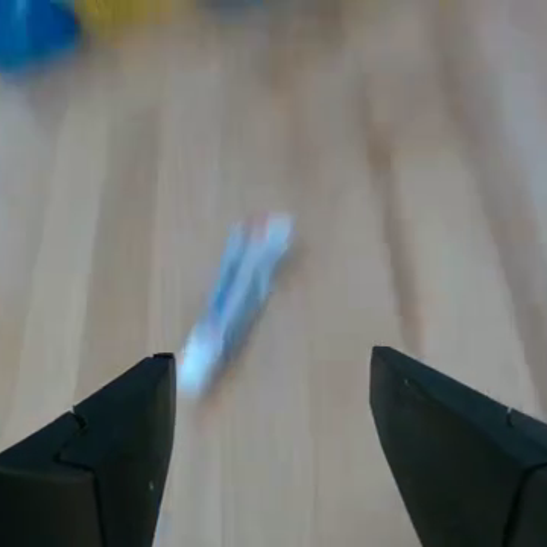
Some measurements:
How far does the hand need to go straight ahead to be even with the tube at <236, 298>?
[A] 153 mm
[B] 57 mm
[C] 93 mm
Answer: [A]
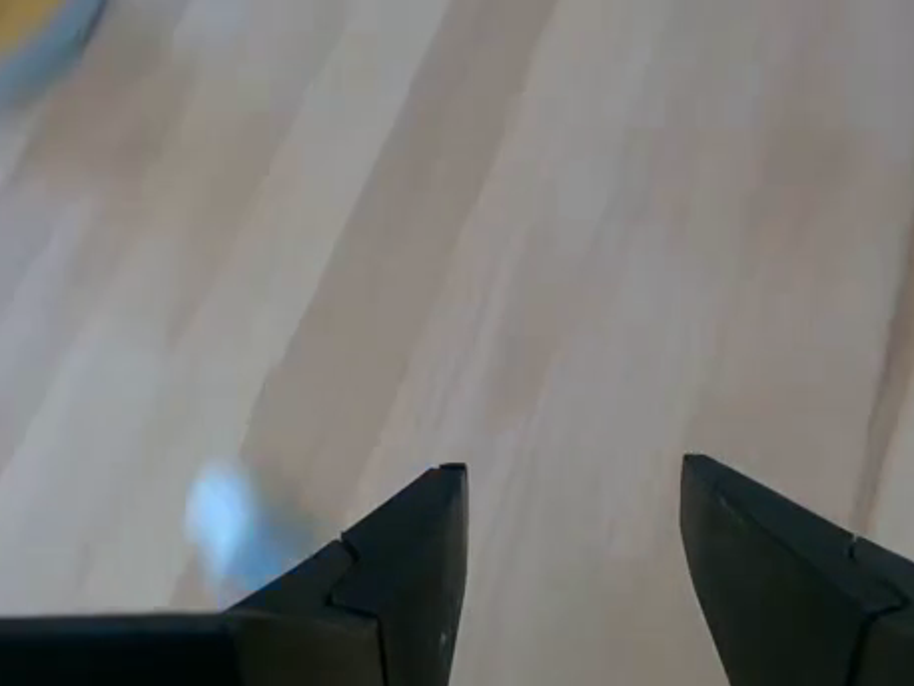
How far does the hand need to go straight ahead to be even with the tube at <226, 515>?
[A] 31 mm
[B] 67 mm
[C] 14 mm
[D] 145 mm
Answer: [B]
